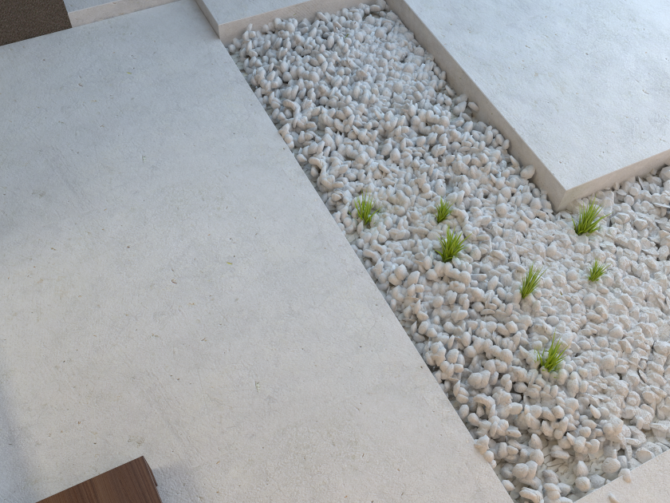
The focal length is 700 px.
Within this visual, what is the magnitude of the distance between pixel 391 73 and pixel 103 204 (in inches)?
45.1

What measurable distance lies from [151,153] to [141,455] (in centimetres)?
104

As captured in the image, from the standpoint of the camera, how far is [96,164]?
2.34 metres

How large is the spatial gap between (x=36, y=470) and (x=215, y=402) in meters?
0.47

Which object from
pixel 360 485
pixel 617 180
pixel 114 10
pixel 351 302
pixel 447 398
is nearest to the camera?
pixel 360 485

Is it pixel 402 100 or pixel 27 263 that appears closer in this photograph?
pixel 27 263

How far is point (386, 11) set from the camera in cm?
296

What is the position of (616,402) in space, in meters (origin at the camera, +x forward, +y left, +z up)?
(1.91, -0.79, -0.42)

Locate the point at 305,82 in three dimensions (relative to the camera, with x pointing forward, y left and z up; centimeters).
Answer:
(260, 10, 60)

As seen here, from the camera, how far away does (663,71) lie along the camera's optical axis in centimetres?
264

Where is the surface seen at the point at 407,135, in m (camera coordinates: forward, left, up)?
(2.53, -0.26, 0.41)

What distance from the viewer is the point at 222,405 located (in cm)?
185

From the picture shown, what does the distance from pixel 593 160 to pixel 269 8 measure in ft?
4.32

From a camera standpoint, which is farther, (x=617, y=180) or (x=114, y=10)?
(x=114, y=10)

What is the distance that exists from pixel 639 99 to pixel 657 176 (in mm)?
288

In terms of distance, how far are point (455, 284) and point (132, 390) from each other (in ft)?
3.17

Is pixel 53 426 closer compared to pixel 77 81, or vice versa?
pixel 53 426

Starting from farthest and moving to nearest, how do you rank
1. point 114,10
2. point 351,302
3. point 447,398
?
point 114,10, point 351,302, point 447,398

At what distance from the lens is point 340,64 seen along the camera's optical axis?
2.71 meters

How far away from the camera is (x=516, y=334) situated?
1.98 metres

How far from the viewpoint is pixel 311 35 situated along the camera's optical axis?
108 inches

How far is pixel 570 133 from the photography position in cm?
243

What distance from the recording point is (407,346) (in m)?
1.98
